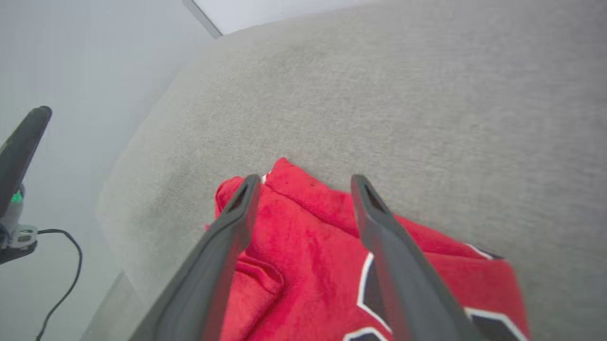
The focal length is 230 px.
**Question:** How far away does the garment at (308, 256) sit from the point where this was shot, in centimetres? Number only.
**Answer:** 15.6

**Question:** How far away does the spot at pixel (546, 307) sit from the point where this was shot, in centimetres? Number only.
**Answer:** 11.1

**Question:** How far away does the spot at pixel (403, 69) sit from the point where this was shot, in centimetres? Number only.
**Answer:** 22.7

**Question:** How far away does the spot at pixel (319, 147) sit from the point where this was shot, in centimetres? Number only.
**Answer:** 22.6

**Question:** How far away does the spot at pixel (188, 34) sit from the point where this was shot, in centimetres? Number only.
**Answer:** 77.8

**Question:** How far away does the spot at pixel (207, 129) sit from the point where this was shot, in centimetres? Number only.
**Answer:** 34.1

